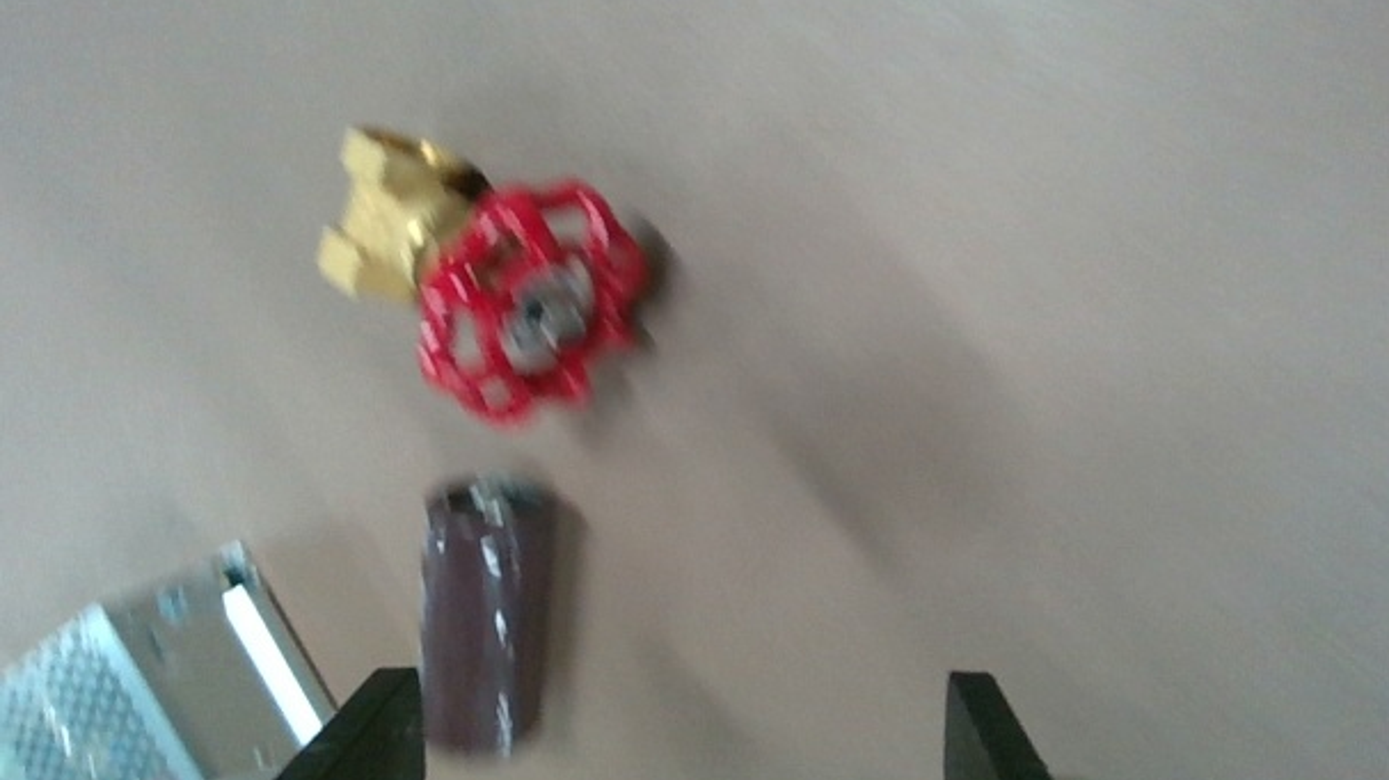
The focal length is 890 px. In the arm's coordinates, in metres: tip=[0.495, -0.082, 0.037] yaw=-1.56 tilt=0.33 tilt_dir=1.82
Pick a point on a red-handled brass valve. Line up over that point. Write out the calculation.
Red-handled brass valve: at (522, 296)
Going straight down, the gripper lands at: (755, 622)
Error right in the picture ≈ -0.032 m
Error up in the picture ≈ 0.077 m
Picture right, in the arm's axes = (cos(yaw), sin(yaw)) = (cos(-1.56), sin(-1.56)) = (0.011, -1.000)
Picture up, in the arm's axes = (-sin(yaw), cos(yaw)) = (1.000, 0.011)
Move = error right · picture right + error up · picture up = -0.032 · (0.011, -1.000) + 0.077 · (1.000, 0.011) = (0.077, 0.033) m
Goal = tip + move = (0.495, -0.082) + (0.077, 0.033) = (0.572, -0.049) m
Distance to move = √(0.077² + 0.033²) = 0.084 m
Lined up already (within 0.02 m)? 0.084 ≥ 0.02, so no
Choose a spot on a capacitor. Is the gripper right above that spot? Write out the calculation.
Capacitor: at (483, 616)
Going straight down, the gripper lands at: (755, 622)
Error right in the picture ≈ -0.058 m
Error up in the picture ≈ 0.003 m
Picture right, in the arm's axes = (cos(yaw), sin(yaw)) = (cos(-1.56), sin(-1.56)) = (0.011, -1.000)
Picture up, in the arm's axes = (-sin(yaw), cos(yaw)) = (1.000, 0.011)
Move = error right · picture right + error up · picture up = -0.058 · (0.011, -1.000) + 0.003 · (1.000, 0.011) = (0.002, 0.058) m
Goal = tip + move = (0.495, -0.082) + (0.002, 0.058) = (0.497, -0.024) m
Distance to move = √(0.002² + 0.058²) = 0.058 m
Lined up (within 0.02 m)? 0.058 ≥ 0.02, so no
